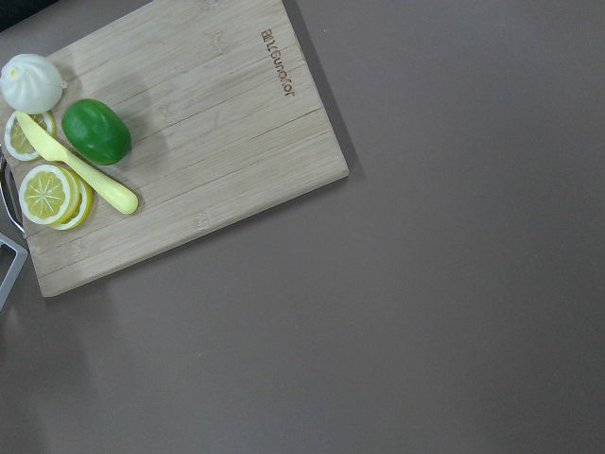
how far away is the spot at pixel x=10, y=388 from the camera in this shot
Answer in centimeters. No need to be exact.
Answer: 46 centimetres
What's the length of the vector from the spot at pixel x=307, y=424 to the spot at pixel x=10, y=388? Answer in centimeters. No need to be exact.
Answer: 32 centimetres
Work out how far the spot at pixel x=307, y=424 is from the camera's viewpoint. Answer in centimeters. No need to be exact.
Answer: 40 centimetres
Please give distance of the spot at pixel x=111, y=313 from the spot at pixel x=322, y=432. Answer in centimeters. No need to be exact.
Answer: 24 centimetres
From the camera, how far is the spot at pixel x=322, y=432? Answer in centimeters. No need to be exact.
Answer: 39 centimetres
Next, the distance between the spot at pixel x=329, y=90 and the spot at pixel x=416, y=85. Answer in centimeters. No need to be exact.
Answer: 8 centimetres
